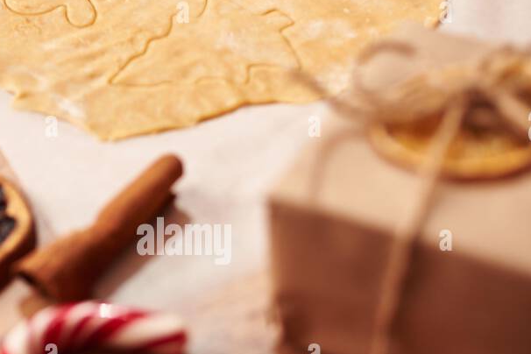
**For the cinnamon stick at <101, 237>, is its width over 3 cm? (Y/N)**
N

